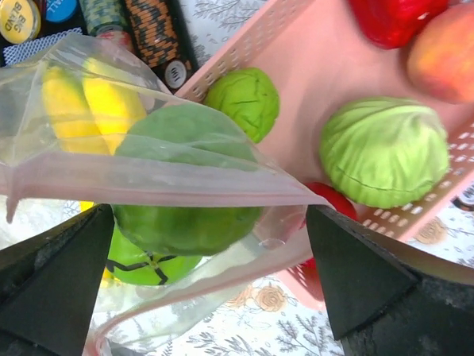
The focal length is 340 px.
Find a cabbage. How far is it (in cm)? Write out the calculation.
Position in the image: (384, 155)
Opposite edges: (379, 96), (388, 207)
Size in pixels = √((388 − 379)² + (207 − 96)²) = 111 px
Physical size ≈ 8.9 cm
Distance from the camera = focal length × physical size / size in pixels = 340 × 8.9 / 111 = 27.3 cm
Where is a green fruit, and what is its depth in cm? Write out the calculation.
Position in the image: (241, 95)
Opposite edges: (220, 77), (275, 119)
Size in pixels = √((275 − 220)² + (119 − 77)²) = 69 px
Physical size ≈ 6.0 cm
Distance from the camera = focal length × physical size / size in pixels = 340 × 6.0 / 69 = 29.6 cm
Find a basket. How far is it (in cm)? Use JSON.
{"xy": [300, 40], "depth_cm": 34.9}
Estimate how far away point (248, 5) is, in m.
0.36
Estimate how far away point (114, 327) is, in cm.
36.9
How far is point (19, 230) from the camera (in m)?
0.39
